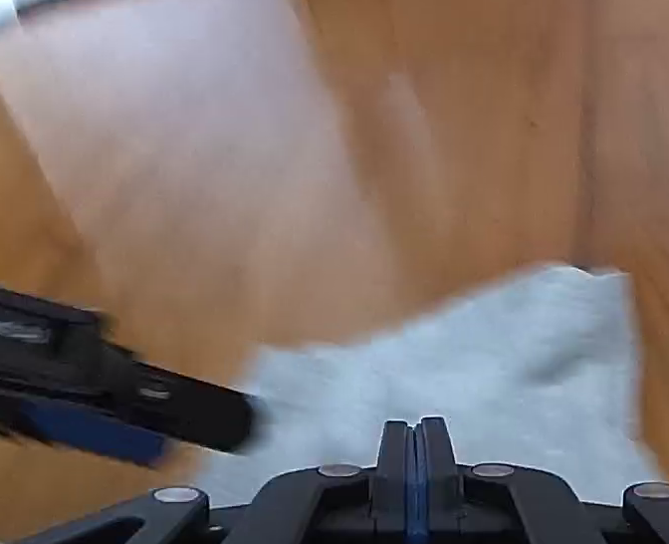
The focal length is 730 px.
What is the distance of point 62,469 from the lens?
1.075ft

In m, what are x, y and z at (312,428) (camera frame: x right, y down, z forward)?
(-0.009, 0.062, 0.290)

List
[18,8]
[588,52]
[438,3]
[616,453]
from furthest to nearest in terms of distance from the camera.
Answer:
[18,8] → [438,3] → [588,52] → [616,453]

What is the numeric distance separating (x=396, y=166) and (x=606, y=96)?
0.129m

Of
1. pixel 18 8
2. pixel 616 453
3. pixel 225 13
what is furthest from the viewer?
pixel 18 8

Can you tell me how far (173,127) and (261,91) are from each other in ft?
0.252

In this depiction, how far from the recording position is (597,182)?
0.346 m

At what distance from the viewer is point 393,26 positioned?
1.940 ft

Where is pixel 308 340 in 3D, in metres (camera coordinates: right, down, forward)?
(-0.012, 0.031, 0.336)

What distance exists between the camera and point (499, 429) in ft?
0.843

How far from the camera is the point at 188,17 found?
83.5 centimetres

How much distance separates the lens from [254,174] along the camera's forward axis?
1.558ft

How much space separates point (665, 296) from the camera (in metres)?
0.277

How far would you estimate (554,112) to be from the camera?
1.336ft

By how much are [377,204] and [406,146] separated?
5.4 centimetres

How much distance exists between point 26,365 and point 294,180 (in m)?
0.317

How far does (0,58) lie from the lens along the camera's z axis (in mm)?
1126

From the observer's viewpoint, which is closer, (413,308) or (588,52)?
(413,308)

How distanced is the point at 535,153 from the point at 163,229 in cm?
23.2

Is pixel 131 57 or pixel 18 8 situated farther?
pixel 18 8

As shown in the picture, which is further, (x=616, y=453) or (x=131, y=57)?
(x=131, y=57)

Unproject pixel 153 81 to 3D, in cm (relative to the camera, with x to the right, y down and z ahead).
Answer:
(-17.8, -18.4, 69.6)

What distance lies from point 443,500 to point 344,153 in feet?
1.213
